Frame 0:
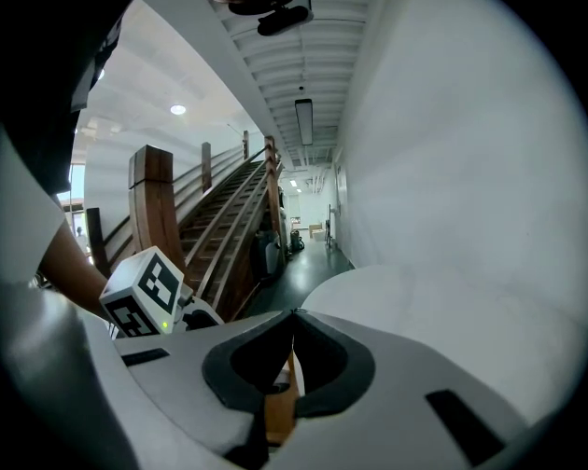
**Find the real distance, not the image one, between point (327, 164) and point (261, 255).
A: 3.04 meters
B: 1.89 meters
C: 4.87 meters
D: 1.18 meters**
A

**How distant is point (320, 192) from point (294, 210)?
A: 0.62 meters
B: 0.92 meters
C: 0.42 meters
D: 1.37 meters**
B

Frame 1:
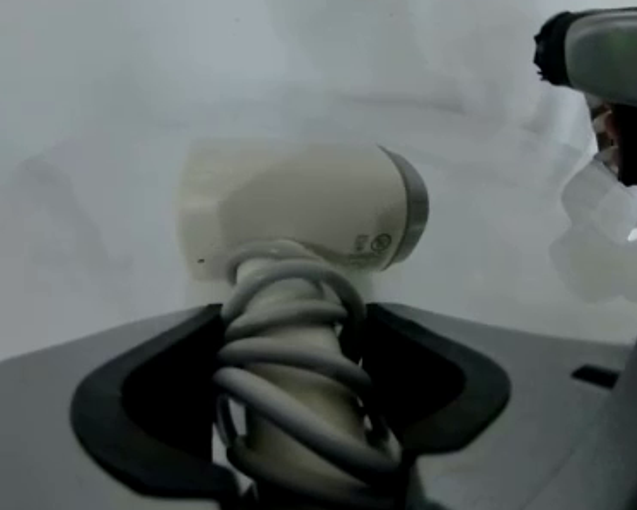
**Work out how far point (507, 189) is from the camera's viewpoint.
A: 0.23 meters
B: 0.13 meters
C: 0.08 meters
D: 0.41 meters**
D

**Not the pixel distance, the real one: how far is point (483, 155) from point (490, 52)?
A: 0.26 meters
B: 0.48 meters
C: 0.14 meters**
A

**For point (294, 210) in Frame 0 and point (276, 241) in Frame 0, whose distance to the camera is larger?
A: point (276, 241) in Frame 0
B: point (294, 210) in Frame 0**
B

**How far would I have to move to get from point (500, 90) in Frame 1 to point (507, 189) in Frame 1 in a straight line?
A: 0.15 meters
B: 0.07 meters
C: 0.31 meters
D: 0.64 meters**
C

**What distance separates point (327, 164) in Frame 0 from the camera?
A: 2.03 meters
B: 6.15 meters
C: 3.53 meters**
C

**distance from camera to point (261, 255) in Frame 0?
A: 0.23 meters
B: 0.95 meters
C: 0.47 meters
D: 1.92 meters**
D

